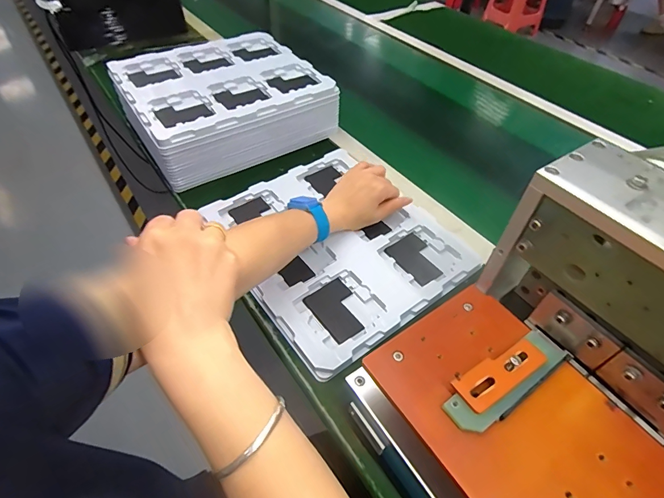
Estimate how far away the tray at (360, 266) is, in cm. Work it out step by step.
Edges: (287, 171), (402, 327)
True span ≈ 27.6 cm
Span in the image = √((402 - 287)² + (327 - 171)²) = 194 px
Focal length ≈ 380 px
Depth = focal length × true span / span in the image = 380 × 27.6 / 194 = 54.1 cm
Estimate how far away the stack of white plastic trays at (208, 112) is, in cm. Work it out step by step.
Edges: (144, 145), (331, 77)
True span ≈ 36.6 cm
Span in the image = √((331 - 144)² + (145 - 77)²) = 199 px
Depth = focal length × true span / span in the image = 380 × 36.6 / 199 = 69.9 cm
